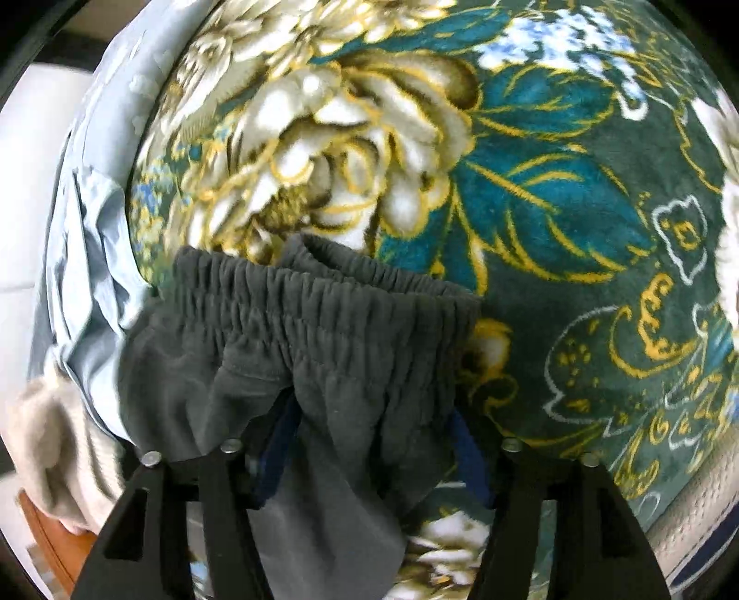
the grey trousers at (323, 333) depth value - 10 cm
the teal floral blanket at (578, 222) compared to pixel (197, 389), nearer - the teal floral blanket at (578, 222)
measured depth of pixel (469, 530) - 13 cm
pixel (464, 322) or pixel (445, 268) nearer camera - pixel (464, 322)
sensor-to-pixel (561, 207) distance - 10 cm
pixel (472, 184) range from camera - 11 cm
